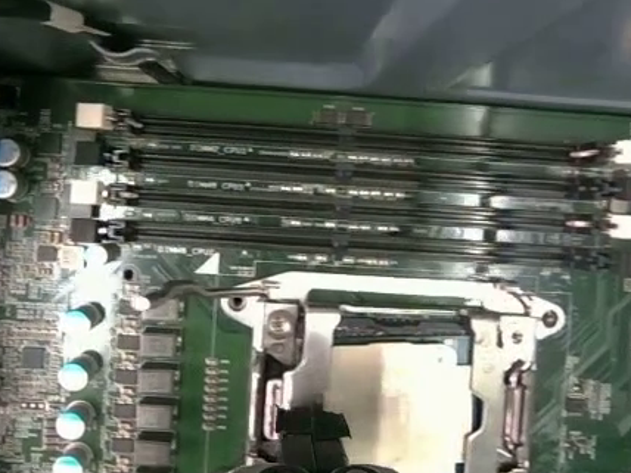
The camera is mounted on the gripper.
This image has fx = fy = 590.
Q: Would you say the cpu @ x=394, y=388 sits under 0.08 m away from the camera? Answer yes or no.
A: No
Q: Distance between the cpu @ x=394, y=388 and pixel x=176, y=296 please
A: 0.068 m
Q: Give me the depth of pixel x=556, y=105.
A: 0.178 m
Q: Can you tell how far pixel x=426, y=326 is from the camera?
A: 0.177 m
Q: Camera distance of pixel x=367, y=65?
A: 0.153 m
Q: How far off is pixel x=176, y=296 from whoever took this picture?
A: 0.168 m
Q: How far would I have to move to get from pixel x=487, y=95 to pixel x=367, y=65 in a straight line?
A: 0.042 m
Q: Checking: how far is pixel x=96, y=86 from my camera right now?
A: 0.166 m
